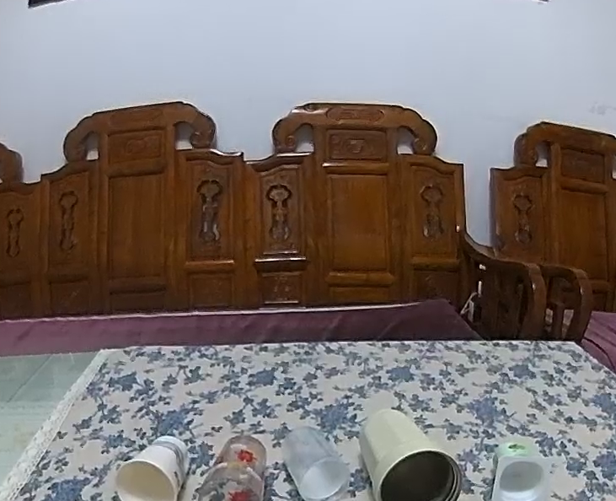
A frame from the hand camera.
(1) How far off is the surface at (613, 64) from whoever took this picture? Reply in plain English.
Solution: From where the picture was taken, the surface at (613, 64) is about 1.64 meters away.
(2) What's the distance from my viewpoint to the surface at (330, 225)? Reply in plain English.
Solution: The range from the camera to the surface at (330, 225) is 1.64 meters.
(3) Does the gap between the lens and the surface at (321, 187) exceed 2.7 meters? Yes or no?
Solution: No
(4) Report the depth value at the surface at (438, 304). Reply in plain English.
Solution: The estimated depth of the surface at (438, 304) from the camera is 1.57 meters.
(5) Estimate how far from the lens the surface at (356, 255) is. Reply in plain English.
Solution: The surface at (356, 255) is at a depth of 1.64 meters.
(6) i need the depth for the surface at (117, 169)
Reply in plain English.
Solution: The estimated depth of the surface at (117, 169) from the camera is 1.64 meters.
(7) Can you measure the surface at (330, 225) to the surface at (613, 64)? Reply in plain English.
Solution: The actual distance between the surface at (330, 225) and the surface at (613, 64) is close to 1.26 meters.
